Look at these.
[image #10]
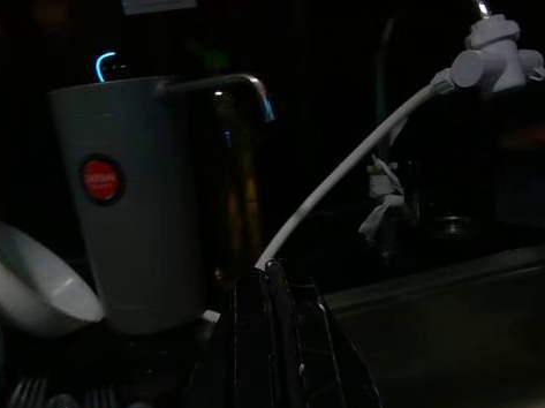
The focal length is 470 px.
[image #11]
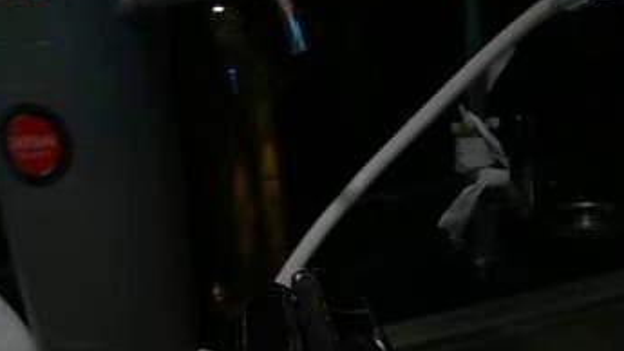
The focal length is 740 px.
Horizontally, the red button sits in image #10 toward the left.
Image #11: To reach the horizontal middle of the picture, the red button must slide right.
